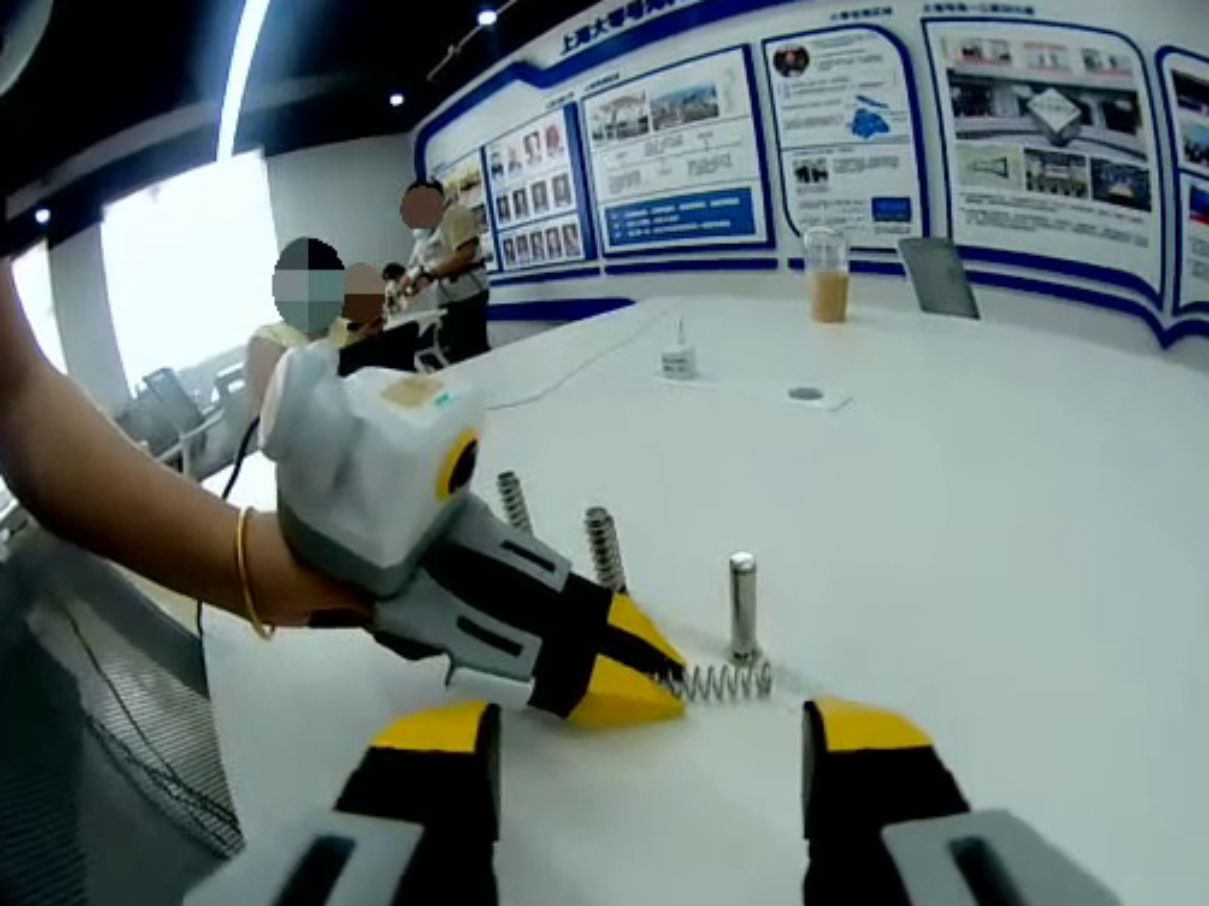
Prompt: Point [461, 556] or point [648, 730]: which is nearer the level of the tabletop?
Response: Point [648, 730].

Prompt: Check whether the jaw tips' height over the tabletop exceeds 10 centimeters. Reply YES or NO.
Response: NO.

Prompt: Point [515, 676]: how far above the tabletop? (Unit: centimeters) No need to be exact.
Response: 5 centimeters.

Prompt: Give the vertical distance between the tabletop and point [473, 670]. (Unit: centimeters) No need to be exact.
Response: 6 centimeters.

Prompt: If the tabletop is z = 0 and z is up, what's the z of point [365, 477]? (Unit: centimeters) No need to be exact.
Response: 13 centimeters.

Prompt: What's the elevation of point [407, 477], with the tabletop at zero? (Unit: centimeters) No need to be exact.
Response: 13 centimeters.

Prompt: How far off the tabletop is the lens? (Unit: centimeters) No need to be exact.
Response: 19 centimeters.

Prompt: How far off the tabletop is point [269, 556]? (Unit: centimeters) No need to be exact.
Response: 11 centimeters.

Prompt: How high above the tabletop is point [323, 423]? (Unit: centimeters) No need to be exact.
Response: 15 centimeters.

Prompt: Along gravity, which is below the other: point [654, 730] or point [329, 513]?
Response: Point [654, 730].

